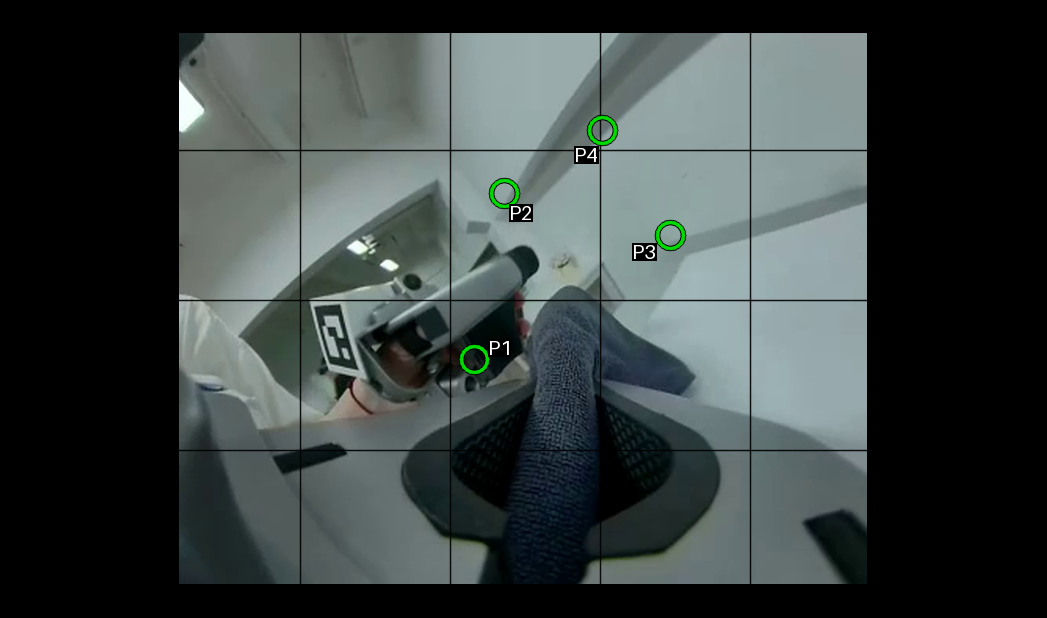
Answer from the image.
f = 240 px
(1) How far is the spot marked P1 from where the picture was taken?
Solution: 8.2 inches
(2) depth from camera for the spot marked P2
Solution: 62.8 inches
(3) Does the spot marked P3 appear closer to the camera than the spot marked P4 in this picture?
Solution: nope
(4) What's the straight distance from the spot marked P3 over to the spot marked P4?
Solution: 22.9 inches
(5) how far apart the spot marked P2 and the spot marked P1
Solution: 64.7 inches
